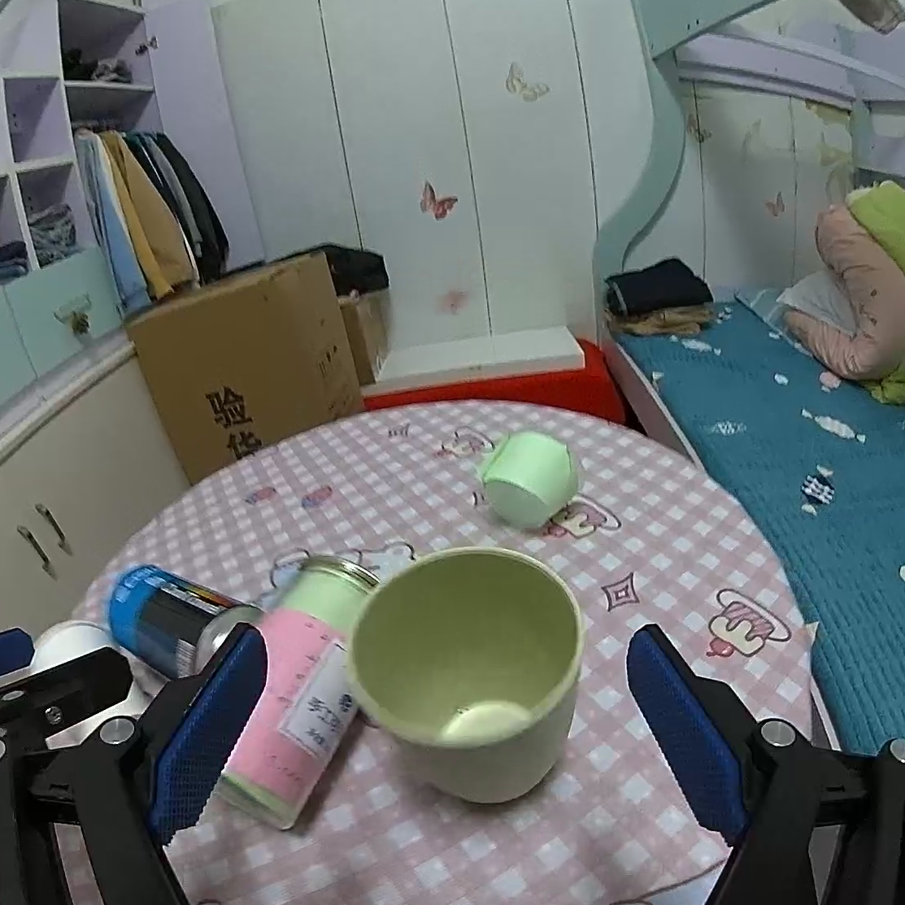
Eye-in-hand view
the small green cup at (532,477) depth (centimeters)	33
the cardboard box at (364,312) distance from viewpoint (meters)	1.45
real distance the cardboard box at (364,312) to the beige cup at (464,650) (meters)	1.41
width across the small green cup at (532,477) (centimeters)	7
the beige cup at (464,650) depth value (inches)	8
